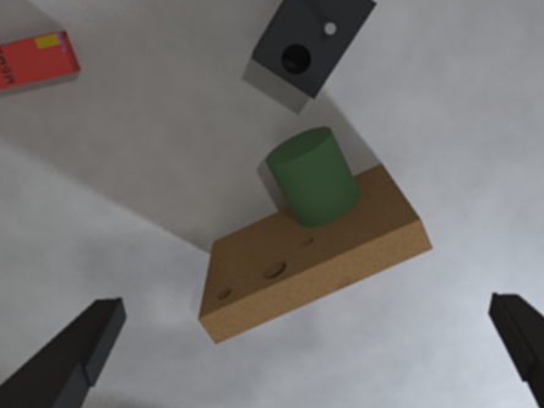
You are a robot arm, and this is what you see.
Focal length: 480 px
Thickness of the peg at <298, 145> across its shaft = 4.6 centimeters
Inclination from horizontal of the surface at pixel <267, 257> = 90°
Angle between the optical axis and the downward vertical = 24°
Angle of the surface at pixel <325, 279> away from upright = 90°
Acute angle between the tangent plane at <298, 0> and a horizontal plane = 0°
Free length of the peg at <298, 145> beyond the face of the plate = 4.8 centimeters
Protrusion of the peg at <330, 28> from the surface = 1.1 centimeters
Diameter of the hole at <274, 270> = 1.6 centimeters
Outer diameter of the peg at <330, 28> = 0.6 centimeters
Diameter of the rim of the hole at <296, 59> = 1.7 centimeters
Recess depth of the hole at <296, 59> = 2.8 centimeters
